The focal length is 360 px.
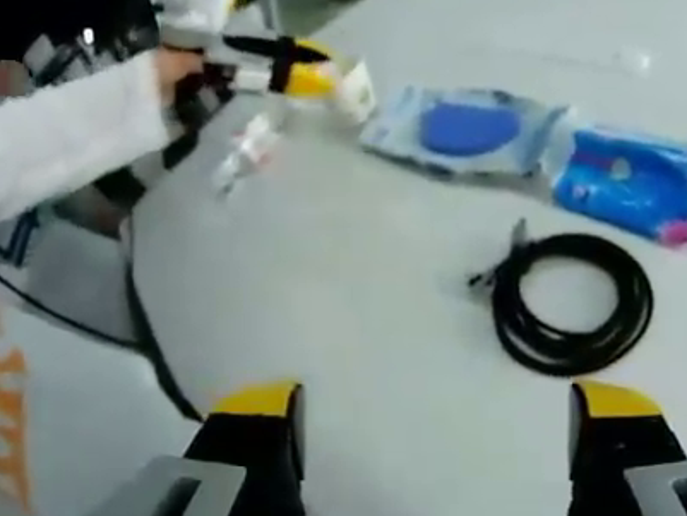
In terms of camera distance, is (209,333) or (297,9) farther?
(297,9)

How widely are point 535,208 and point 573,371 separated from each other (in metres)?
0.14

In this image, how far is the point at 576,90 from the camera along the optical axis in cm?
30.1

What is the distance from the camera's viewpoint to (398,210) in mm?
327

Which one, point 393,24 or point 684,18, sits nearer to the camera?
point 684,18

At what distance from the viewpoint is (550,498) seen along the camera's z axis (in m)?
0.15

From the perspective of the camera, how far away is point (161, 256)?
0.51 m

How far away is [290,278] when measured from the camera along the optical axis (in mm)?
348

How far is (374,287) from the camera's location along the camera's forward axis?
29.7cm

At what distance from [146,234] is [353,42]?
52.5cm

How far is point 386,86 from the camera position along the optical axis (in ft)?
1.51

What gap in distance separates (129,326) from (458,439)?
1.528 feet

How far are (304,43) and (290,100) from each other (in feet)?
0.82

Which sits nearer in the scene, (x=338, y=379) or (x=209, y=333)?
(x=338, y=379)

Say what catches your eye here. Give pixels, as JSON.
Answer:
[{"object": "white sleeve", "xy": [21, 148]}, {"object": "cable", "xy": [574, 302]}]

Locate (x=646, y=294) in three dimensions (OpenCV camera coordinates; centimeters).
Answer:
(19.2, 2.9, 17.4)

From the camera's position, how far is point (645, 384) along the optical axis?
156 mm

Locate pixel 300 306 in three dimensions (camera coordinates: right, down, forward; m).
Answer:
(-0.039, 0.043, 0.324)
